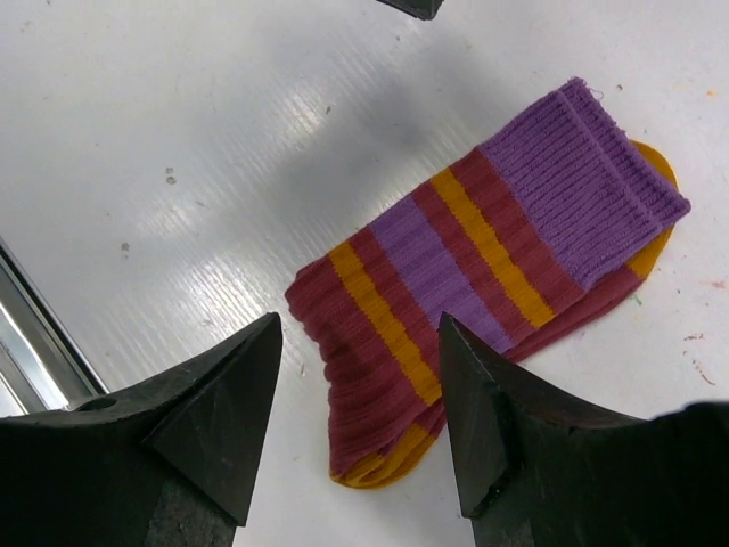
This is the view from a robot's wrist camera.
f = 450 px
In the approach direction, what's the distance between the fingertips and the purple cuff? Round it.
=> The purple cuff: 0.06 meters.
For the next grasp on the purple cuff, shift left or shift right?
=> Easy: right.
